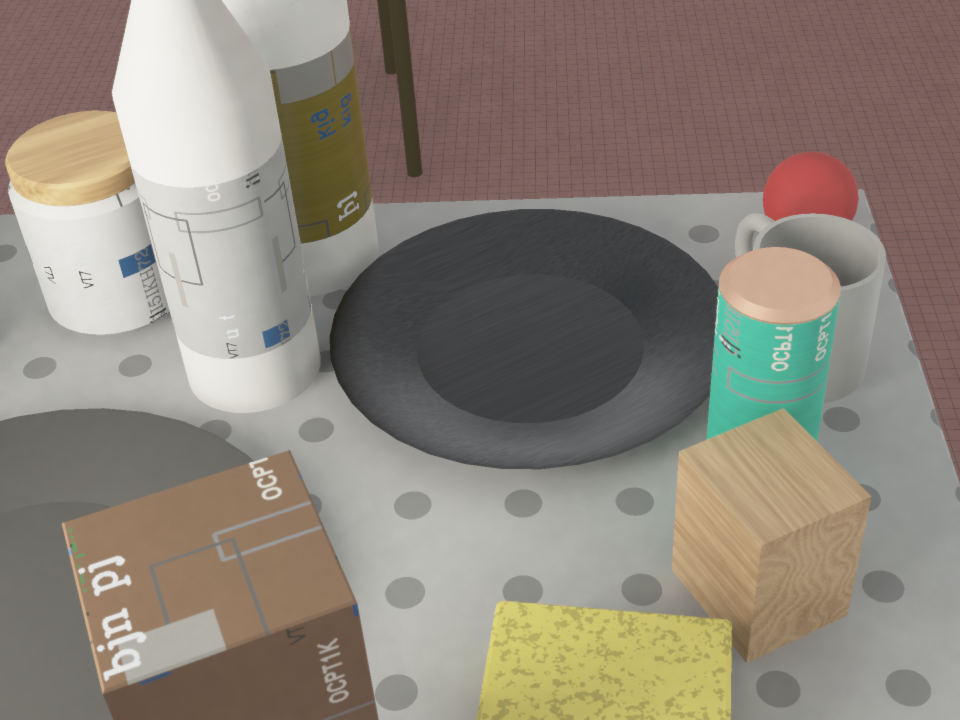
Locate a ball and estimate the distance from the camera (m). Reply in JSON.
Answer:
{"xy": [810, 188], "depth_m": 0.794}

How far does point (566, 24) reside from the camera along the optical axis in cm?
284.0

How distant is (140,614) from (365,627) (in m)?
0.247

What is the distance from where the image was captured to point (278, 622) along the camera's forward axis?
0.390m

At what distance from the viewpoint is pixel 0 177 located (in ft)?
8.250

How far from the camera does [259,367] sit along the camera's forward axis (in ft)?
2.388

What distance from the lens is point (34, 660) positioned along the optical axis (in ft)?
2.046

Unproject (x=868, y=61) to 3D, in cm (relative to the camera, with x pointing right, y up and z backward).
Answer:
(76.5, 58.8, -265.8)

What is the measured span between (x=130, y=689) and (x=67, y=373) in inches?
17.08

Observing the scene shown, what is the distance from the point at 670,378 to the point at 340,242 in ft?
0.709

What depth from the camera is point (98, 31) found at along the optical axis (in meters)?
2.933

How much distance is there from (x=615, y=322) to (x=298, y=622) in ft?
1.391

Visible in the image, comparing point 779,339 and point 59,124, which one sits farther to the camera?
point 59,124

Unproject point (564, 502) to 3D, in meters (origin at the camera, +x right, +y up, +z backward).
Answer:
(0.043, -0.072, -0.684)

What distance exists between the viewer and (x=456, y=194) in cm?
239.1

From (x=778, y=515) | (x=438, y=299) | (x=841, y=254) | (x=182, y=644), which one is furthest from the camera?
(x=438, y=299)

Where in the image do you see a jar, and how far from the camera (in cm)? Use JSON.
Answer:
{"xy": [85, 224], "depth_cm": 74.5}

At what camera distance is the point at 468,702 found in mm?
598

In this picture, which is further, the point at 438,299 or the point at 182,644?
the point at 438,299
